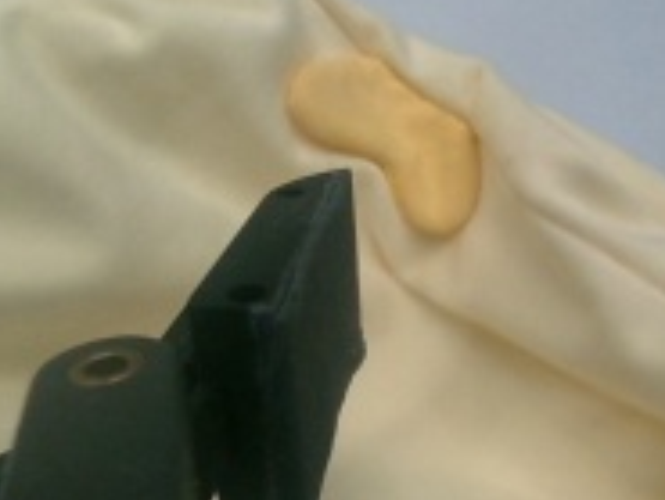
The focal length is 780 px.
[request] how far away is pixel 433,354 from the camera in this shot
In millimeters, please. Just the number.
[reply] 183
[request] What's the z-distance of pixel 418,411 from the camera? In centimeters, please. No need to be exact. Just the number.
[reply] 17
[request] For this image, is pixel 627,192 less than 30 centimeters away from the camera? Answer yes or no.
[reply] Yes
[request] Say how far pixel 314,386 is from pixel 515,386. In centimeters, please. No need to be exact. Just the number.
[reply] 10
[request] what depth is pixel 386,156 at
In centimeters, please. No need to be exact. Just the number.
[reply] 20
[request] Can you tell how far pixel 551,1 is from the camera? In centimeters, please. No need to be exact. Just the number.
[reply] 26
